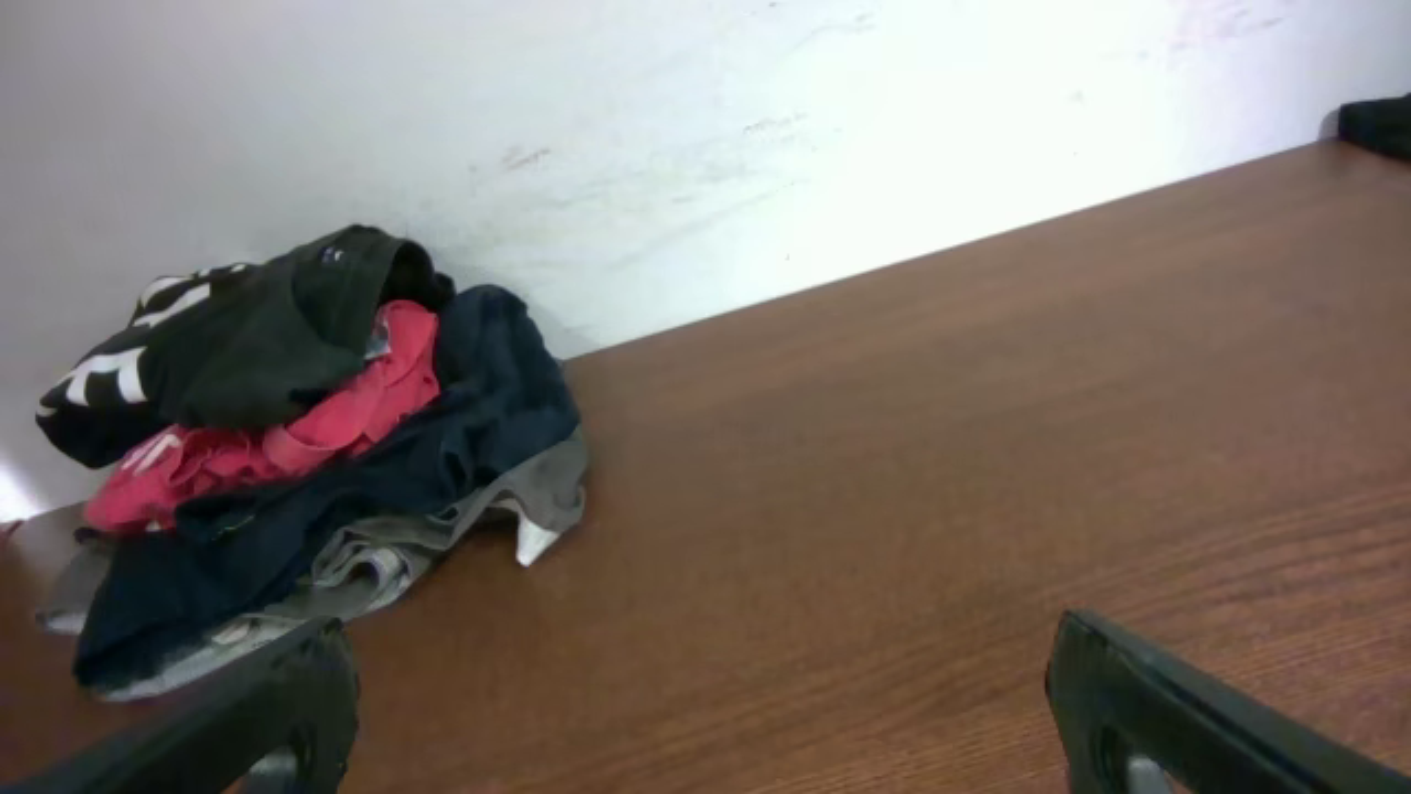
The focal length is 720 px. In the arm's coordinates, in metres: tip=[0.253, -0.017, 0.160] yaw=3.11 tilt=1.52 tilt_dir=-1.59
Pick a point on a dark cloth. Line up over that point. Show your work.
Dark cloth: at (199, 574)
Going straight down, the gripper lands: below the picture
Error right in the picture ≈ -0.310 m
Error up in the picture ≈ 0.216 m
Picture right, in the arm's axes = (cos(yaw), sin(yaw)) = (cos(3.11), sin(3.11)) = (-1.000, 0.032)
Picture up, in the arm's axes = (-sin(yaw), cos(yaw)) = (-0.032, -1.000)
Move = error right × picture right + error up × picture up = -0.310 × (-1.000, 0.032) + 0.216 × (-0.032, -1.000) = (0.303, -0.226) m
Target = tip + move = (0.253, -0.017) + (0.303, -0.226) = (0.556, -0.243) m
Length of the move = √(0.303² + (-0.226)²) = 0.378 m
Lined up before the move (within 0.02 m)? 0.378 ≥ 0.02, so no
